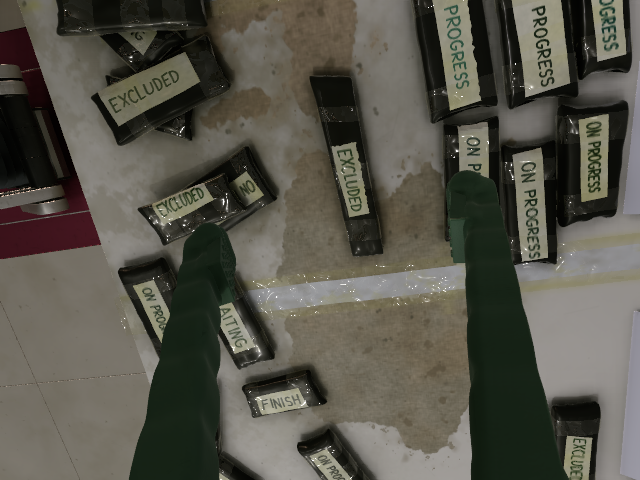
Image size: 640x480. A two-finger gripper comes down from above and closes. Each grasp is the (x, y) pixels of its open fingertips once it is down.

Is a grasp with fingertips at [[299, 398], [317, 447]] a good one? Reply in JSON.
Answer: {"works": false, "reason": "finger_hits_object"}

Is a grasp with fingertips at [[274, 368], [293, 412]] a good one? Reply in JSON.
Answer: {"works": true}

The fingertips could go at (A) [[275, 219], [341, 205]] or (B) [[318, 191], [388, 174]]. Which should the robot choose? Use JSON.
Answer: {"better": "B", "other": "finger_hits_object"}

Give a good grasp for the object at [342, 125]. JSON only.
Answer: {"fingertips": [[321, 175], [378, 161]]}

